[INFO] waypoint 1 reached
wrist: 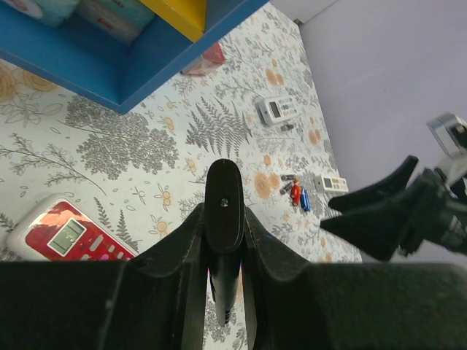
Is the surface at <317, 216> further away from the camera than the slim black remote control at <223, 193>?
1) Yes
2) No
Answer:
1
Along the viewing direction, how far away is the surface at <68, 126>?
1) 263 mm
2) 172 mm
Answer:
1
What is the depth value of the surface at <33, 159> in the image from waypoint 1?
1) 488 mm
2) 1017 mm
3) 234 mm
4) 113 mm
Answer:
3
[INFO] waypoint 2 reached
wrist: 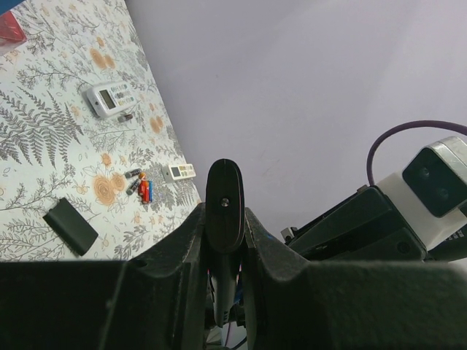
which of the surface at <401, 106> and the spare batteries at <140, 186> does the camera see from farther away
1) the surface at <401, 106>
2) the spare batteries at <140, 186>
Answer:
1
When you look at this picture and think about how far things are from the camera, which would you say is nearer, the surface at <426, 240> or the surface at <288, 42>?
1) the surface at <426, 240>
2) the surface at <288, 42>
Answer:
1
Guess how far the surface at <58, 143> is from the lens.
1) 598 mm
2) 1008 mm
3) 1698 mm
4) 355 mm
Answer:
4
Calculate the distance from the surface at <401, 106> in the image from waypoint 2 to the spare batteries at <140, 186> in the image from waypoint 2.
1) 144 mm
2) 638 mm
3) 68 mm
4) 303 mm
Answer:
2
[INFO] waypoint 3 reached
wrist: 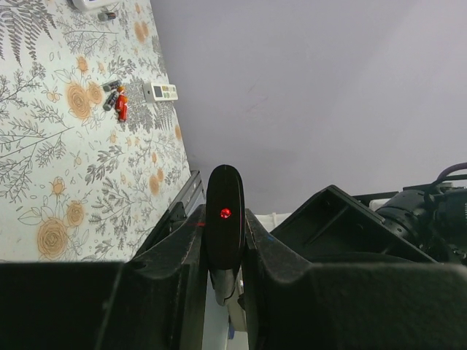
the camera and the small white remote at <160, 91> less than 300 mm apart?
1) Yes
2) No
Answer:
2
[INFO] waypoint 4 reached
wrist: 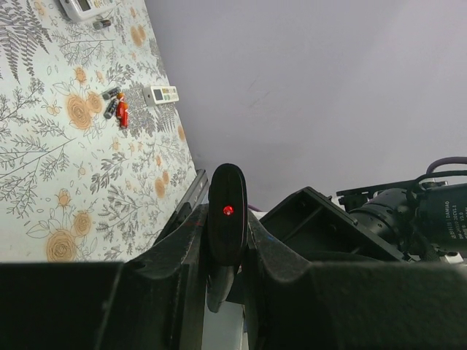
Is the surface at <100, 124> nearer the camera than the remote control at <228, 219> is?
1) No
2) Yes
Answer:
1
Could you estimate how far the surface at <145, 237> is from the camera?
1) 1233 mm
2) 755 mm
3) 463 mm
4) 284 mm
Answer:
3
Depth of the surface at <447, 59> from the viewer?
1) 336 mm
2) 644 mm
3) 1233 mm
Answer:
2
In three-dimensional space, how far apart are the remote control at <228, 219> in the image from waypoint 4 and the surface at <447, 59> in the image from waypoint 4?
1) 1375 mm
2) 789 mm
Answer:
2
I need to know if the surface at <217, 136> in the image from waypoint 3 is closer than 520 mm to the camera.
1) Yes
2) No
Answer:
2
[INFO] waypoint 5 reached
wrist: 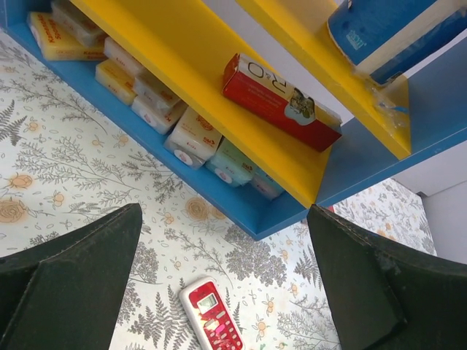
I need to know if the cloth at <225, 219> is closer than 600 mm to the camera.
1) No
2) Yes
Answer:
2
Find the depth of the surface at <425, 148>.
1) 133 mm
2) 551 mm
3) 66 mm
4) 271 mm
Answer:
4
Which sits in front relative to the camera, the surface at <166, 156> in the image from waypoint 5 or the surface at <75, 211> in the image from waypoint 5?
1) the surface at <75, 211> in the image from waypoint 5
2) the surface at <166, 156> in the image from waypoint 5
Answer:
1
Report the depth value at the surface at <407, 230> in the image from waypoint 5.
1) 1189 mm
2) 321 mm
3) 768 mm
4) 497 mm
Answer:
3
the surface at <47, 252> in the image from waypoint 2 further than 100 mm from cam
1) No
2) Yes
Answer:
2
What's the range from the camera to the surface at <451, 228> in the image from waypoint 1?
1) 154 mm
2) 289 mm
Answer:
2
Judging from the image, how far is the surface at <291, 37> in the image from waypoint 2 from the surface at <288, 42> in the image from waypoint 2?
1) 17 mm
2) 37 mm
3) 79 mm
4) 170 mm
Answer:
1
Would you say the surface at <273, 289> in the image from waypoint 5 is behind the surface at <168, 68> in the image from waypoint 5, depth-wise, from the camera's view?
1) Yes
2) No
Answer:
1
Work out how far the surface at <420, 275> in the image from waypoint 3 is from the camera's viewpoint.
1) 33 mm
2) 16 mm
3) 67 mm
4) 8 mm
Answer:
1
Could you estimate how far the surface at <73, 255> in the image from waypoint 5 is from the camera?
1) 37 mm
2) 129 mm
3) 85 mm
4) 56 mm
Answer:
3
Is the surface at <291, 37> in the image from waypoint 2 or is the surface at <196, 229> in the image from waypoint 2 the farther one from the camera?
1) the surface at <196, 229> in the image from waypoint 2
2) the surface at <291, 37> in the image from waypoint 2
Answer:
2
